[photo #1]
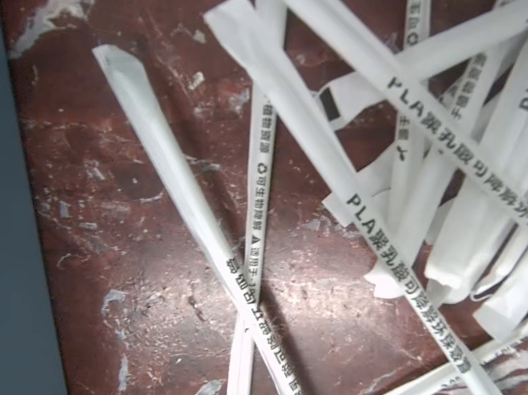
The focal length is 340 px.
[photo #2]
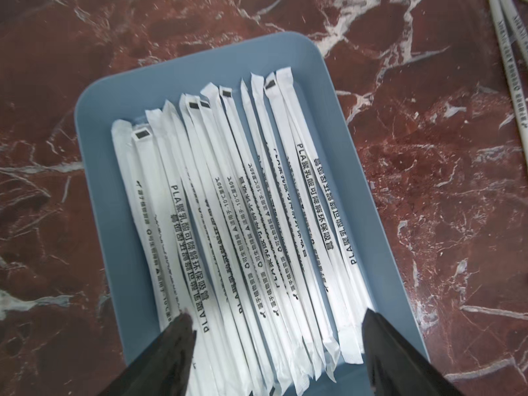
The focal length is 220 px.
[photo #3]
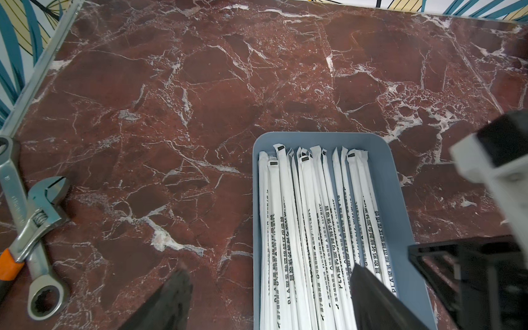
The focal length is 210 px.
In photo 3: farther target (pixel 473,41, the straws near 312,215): Pixel 473,41
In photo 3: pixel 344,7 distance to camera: 43 centimeters
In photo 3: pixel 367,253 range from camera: 26 centimeters
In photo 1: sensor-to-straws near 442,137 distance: 11 centimeters
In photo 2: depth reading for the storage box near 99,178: 17 centimeters
